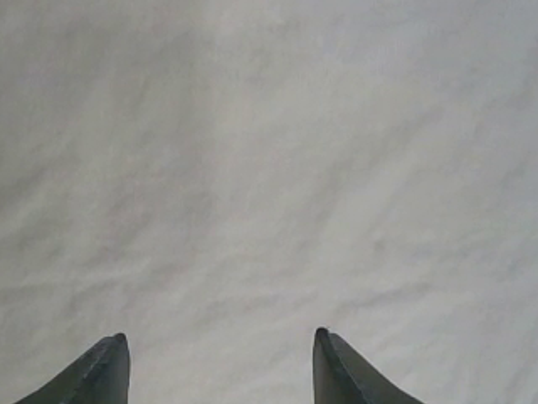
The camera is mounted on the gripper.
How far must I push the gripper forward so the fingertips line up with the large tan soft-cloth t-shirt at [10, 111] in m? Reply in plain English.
Moving straight along its axis, the tool tip reaches the level of the large tan soft-cloth t-shirt at [10, 111] after 0.106 meters.
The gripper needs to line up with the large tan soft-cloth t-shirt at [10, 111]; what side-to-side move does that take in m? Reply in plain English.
The lateral offset of the large tan soft-cloth t-shirt at [10, 111] from the gripper fingertips is 0.072 meters left.
